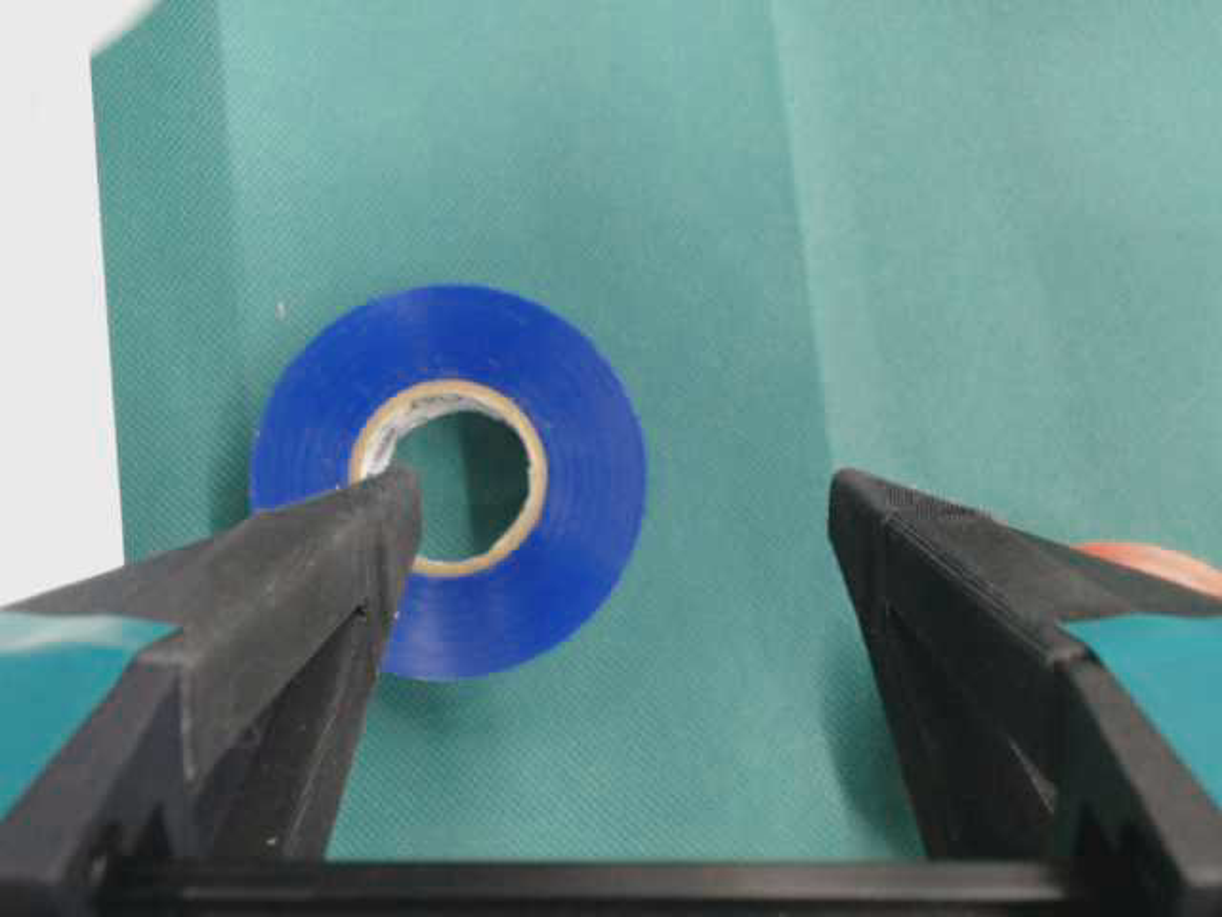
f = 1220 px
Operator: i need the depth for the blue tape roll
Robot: roughly 22.5 cm
